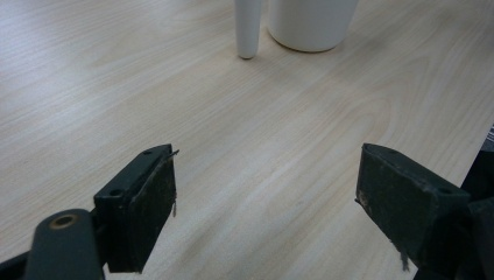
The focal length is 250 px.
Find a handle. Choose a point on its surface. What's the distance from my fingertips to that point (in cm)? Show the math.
Where the fingertips would meet: pixel (268, 156), depth ≈ 11.4 cm
Handle: pixel (247, 26), depth ≈ 18.1 cm
Ahead = object depth − fingertip depth = 18.1 − 11.4 = 6.7 cm
Right of the fingertips ≈ -0.9 cm
Down from the fingertips ≈ -8.9 cm
Distance = √(ahead² + right² + down²) = √(6.7² + (-0.9)² + (-8.9)²) = 11.2 cm
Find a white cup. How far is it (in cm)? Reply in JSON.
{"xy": [309, 22], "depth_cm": 19.1}
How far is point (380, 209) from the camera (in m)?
0.085
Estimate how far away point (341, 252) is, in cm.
12.0
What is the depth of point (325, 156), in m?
0.153
